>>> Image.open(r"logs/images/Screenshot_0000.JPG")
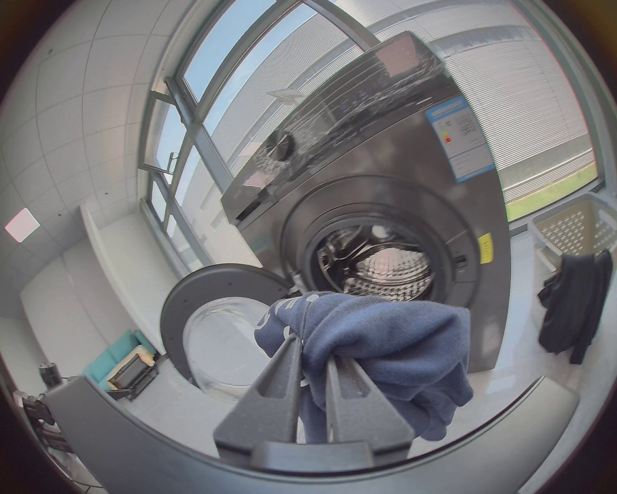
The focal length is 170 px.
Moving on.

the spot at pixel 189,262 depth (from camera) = 3.02 m
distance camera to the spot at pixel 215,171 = 1.31 m
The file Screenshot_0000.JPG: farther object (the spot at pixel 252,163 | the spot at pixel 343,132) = the spot at pixel 252,163
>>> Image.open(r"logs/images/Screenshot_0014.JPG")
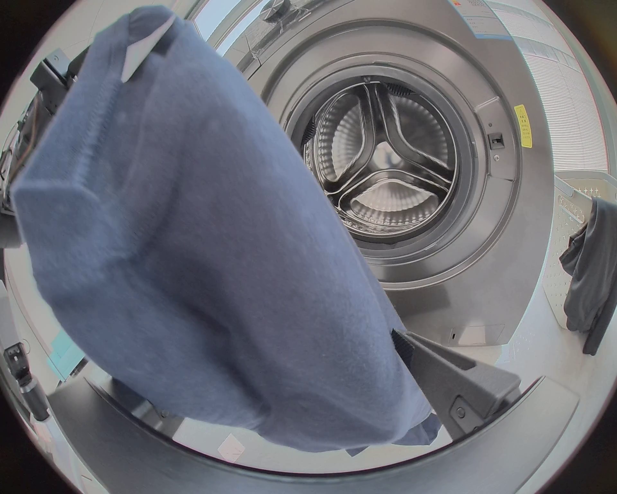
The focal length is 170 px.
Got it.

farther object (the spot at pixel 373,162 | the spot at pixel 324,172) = the spot at pixel 324,172
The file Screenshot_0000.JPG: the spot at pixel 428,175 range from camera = 0.20 m
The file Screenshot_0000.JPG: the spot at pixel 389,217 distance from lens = 0.27 m
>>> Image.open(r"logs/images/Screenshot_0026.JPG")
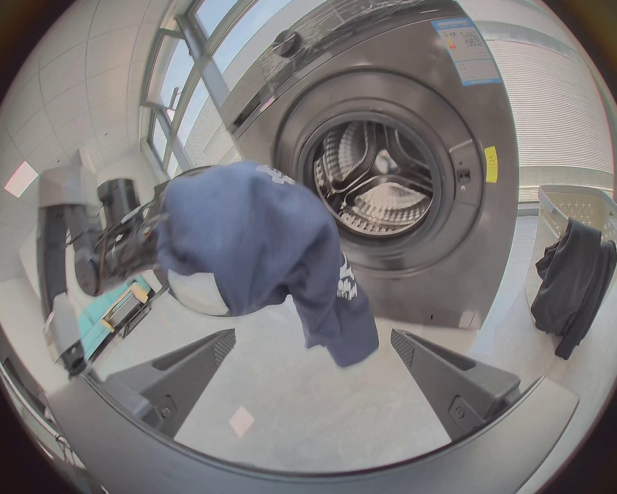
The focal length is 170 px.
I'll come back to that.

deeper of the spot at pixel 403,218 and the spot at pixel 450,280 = the spot at pixel 403,218
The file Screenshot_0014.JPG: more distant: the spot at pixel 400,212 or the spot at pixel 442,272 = the spot at pixel 400,212
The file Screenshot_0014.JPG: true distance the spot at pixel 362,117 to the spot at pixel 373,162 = 0.14 m
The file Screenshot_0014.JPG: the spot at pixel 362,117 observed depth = 0.40 m
